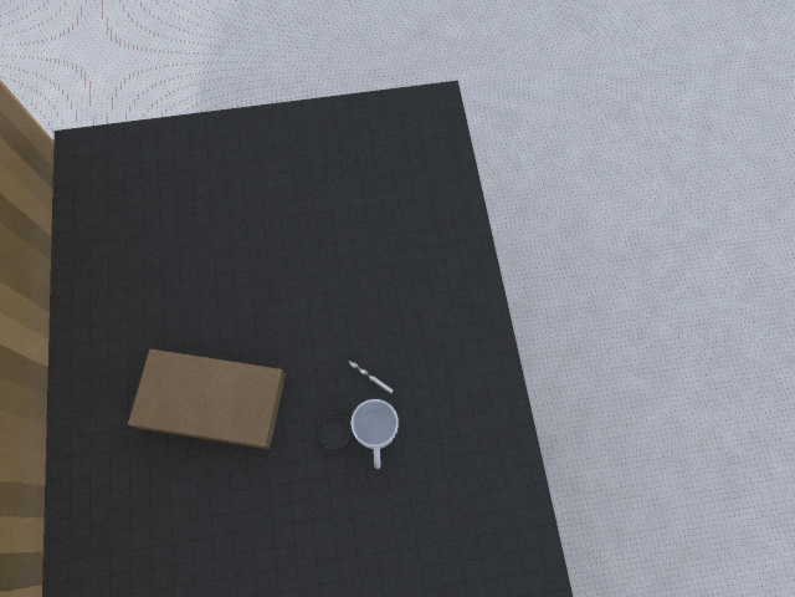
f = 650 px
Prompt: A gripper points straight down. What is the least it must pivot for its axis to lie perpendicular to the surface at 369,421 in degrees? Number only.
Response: 1

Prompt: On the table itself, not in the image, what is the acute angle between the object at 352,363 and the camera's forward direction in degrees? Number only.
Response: 55

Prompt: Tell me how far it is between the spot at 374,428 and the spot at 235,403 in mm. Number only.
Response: 237

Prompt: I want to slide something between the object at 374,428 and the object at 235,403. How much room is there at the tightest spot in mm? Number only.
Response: 134

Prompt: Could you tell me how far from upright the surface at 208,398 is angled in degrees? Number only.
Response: 90

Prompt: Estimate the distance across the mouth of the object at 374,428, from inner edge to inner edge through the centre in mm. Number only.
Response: 70

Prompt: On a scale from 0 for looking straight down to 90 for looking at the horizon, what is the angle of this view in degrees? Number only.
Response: 20

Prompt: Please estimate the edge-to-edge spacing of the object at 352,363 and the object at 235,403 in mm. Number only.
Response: 111

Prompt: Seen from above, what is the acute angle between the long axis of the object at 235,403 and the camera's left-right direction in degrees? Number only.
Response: 9

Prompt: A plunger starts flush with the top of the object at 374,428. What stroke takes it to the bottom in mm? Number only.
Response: 58

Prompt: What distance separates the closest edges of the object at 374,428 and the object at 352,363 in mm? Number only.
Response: 28

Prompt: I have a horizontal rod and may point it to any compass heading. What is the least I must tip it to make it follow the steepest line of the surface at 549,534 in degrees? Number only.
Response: 0

